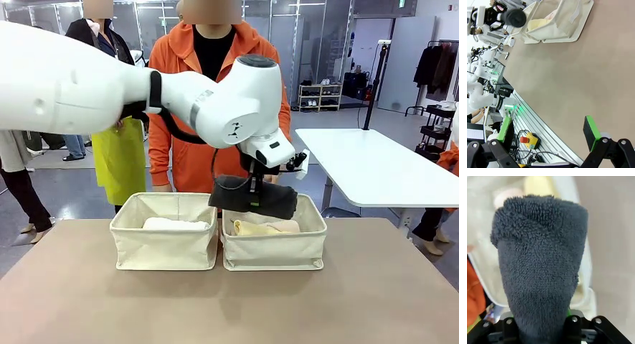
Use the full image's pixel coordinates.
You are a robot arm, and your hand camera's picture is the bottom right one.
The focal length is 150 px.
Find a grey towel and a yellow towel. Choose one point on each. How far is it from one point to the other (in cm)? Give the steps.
Grey towel: at (540, 267), depth ≈ 8.7 cm
Yellow towel: at (537, 182), depth ≈ 23.7 cm
Difference in the image plane ≈ 14.1 cm
Depth difference = 23.7 − 8.7 = 15.0 cm
Straight-line distance = √(difference in the image plane² + depth difference²) = √(14.1² + 15.0²) = 20.6 cm
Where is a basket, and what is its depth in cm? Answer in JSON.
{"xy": [485, 271], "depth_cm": 33.4}
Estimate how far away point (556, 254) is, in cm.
8.6
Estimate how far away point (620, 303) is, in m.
0.347
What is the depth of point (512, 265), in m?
0.091
